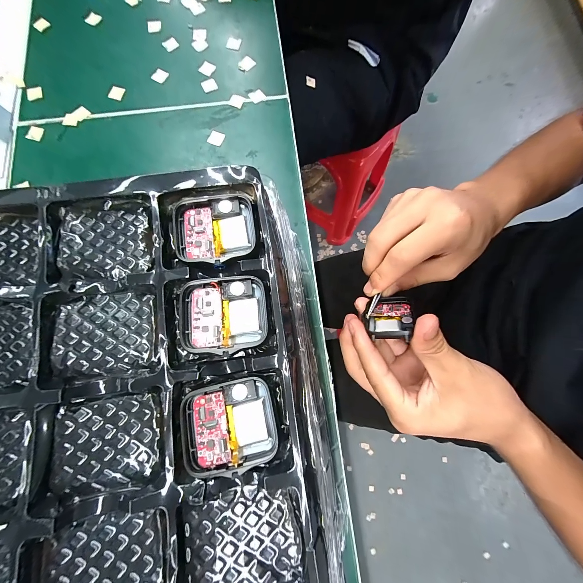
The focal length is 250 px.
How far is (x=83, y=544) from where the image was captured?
4.20 inches

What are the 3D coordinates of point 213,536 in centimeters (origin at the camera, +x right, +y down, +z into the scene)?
(-3.4, 10.7, 10.8)

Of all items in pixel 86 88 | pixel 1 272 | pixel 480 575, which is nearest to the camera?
pixel 1 272

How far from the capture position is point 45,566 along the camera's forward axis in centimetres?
10.2

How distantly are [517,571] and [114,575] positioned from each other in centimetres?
122.0

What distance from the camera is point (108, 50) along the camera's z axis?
29.2 centimetres

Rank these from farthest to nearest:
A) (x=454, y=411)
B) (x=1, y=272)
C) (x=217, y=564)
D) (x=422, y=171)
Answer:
(x=422, y=171)
(x=454, y=411)
(x=1, y=272)
(x=217, y=564)

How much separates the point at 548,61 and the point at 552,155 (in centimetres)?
169.7

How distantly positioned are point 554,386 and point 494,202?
7.59 inches

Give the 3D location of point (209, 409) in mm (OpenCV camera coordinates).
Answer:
(-39, 56, 118)

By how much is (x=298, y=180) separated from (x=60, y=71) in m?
0.30

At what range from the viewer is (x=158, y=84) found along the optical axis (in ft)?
0.92

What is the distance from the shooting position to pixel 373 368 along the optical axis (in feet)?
0.59

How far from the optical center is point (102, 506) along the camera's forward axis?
109 mm

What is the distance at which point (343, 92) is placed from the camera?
414 mm

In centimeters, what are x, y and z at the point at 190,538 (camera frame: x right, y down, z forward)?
(-4.5, 10.9, 10.9)

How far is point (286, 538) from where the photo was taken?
0.11 m

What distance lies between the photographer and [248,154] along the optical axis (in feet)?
0.86

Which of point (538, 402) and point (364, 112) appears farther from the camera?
point (364, 112)

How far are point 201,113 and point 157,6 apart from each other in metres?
0.17

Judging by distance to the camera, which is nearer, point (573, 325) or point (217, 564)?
point (217, 564)

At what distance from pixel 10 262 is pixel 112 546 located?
0.15m

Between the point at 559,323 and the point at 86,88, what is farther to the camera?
the point at 86,88
